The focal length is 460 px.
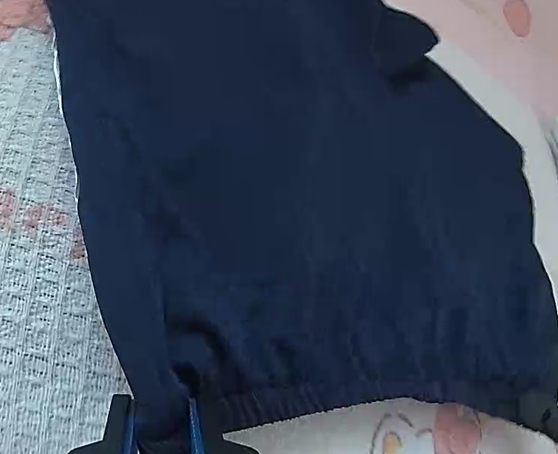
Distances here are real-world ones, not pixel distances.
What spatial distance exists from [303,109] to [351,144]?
27 mm

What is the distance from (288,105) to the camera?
19.3cm

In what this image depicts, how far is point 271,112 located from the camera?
18.5cm

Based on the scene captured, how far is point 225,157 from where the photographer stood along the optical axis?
0.162 metres

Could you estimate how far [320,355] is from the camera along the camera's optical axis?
0.157 metres

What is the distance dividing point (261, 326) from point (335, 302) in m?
0.035

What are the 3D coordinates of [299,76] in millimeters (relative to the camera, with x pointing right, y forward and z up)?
(12, 207, 69)

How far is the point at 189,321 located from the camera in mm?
130

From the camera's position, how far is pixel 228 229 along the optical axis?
0.151m

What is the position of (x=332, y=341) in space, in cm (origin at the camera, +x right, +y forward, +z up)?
(2.0, 16.2, -4.0)

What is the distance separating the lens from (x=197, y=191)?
15.0 centimetres

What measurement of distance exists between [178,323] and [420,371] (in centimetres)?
11.5

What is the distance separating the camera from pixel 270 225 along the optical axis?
0.162m

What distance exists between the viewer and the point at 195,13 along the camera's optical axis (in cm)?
18.8

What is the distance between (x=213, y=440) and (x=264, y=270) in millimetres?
73

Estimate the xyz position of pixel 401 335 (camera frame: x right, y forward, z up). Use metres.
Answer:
(0.053, 0.185, -0.043)

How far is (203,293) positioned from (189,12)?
12.6 centimetres

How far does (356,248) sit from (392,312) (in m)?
0.031
